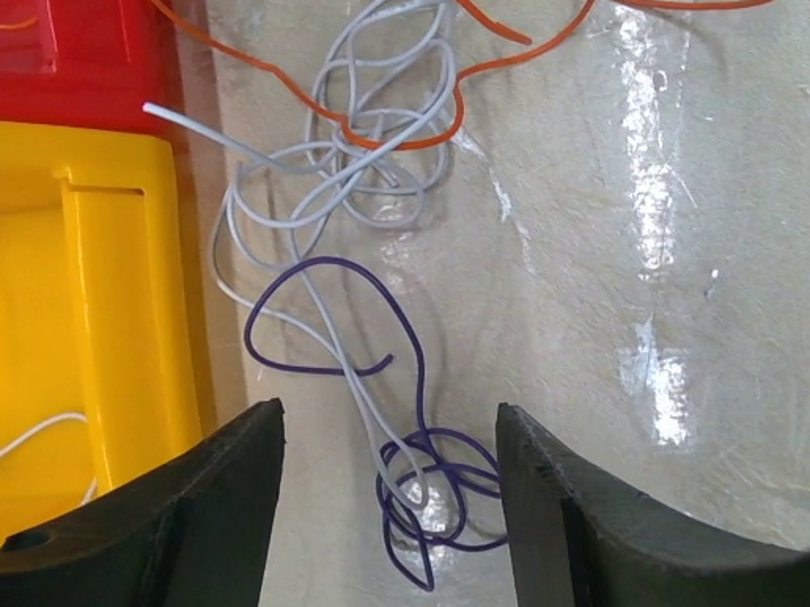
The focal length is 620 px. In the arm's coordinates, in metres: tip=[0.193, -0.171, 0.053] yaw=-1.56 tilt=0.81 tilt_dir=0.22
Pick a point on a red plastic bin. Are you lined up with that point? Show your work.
Red plastic bin: at (85, 68)
Going straight down, the gripper lands at: (423, 389)
Offset right in the picture ≈ -0.080 m
Offset up in the picture ≈ 0.087 m
Picture right, in the arm's axes = (cos(yaw), sin(yaw)) = (cos(-1.56), sin(-1.56)) = (0.011, -1.000)
Picture up, in the arm's axes = (-sin(yaw), cos(yaw)) = (1.000, 0.011)
Move = offset right × picture right + offset up × picture up = -0.080 × (0.011, -1.000) + 0.087 × (1.000, 0.011) = (0.086, 0.081) m
New position = tip + move = (0.193, -0.171) + (0.086, 0.081) = (0.279, -0.090) m
Length of the move = √(0.086² + 0.081²) = 0.118 m
Lined up (within 0.02 m)? 0.118 ≥ 0.02, so no
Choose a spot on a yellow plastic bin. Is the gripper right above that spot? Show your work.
Yellow plastic bin: at (46, 290)
Going straight down, the gripper lands at: (423, 389)
Offset right in the picture ≈ -0.129 m
Offset up in the picture ≈ 0.030 m
Picture right, in the arm's axes = (cos(yaw), sin(yaw)) = (cos(-1.56), sin(-1.56)) = (0.011, -1.000)
Picture up, in the arm's axes = (-sin(yaw), cos(yaw)) = (1.000, 0.011)
Move = offset right × picture right + offset up × picture up = -0.129 × (0.011, -1.000) + 0.030 × (1.000, 0.011) = (0.029, 0.129) m
New position = tip + move = (0.193, -0.171) + (0.029, 0.129) = (0.222, -0.042) m
Length of the move = √(0.029² + 0.129²) = 0.132 m
Lined up (within 0.02 m)? 0.132 ≥ 0.02, so no
